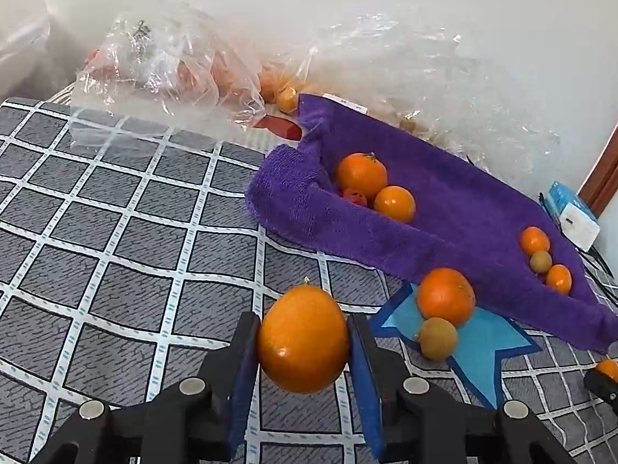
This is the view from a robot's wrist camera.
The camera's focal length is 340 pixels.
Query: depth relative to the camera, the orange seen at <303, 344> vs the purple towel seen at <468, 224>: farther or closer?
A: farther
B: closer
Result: B
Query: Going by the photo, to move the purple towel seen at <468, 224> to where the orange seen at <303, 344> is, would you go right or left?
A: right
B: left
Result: B
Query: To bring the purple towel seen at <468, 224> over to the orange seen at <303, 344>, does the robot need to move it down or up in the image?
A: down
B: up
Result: A
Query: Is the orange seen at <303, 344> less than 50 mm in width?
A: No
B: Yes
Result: B
